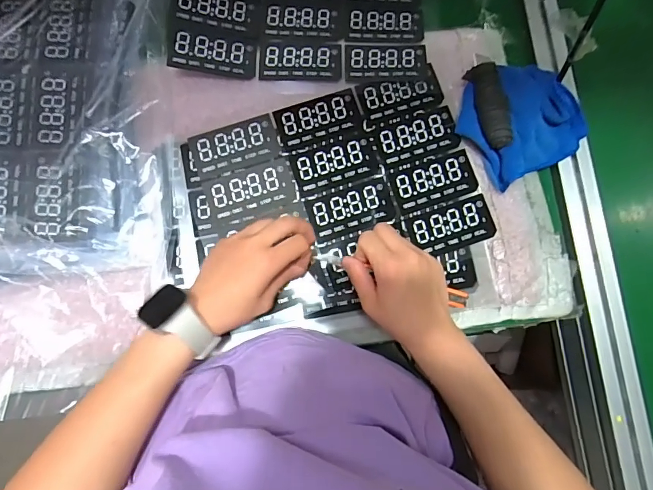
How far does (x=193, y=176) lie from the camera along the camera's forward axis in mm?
436

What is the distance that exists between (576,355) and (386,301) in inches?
11.00

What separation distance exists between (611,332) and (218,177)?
457 mm

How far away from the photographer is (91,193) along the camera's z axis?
16.36 inches

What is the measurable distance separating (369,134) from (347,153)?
33 millimetres

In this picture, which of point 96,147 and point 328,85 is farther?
point 328,85

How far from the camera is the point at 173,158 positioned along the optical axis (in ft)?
1.439

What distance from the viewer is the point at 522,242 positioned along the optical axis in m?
0.444

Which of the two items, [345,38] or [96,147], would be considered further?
[345,38]

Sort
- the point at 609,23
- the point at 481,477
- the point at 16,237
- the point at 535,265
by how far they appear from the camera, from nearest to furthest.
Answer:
the point at 481,477
the point at 16,237
the point at 535,265
the point at 609,23

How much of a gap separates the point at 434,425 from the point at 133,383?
232 millimetres

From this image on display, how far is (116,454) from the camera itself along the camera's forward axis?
0.286m

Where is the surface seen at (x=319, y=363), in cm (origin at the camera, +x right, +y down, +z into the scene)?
(-0.6, 9.5, 33.1)

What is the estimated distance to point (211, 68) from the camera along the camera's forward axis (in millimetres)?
442

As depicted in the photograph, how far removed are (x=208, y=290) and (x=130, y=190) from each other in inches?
6.01

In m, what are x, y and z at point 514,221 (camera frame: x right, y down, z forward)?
(0.202, -0.026, 0.444)

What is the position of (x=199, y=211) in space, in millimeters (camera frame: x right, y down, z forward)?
(-133, -35, 432)

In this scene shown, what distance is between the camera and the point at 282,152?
441 millimetres

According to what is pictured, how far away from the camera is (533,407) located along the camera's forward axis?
0.952 m

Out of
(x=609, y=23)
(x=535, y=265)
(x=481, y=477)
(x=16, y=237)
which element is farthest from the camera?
(x=609, y=23)

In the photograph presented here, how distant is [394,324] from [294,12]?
1.189 feet

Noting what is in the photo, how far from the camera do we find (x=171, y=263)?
1.402 ft

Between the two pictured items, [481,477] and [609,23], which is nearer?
[481,477]
